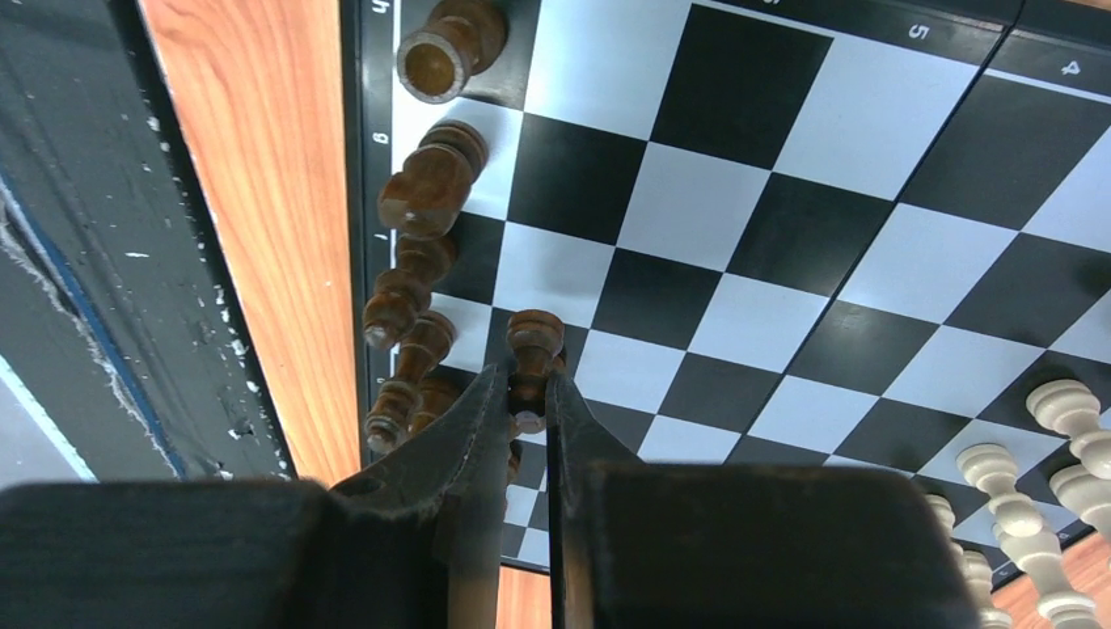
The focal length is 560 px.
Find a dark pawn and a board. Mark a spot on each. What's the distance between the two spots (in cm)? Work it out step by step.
Dark pawn: pixel (398, 302), depth: about 13.8 cm
Board: pixel (793, 190), depth: about 14.2 cm
Difference in the image plane: about 10.2 cm
Depth difference = 14.2 - 13.8 = 0.4 cm
Distance = sqrt(difference in the image plane^2 + depth difference^2) = sqrt(10.2^2 + 0.4^2) = 10.2 cm
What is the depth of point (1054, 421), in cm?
16.5
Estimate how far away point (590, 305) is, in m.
0.173
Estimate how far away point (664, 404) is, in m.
0.195
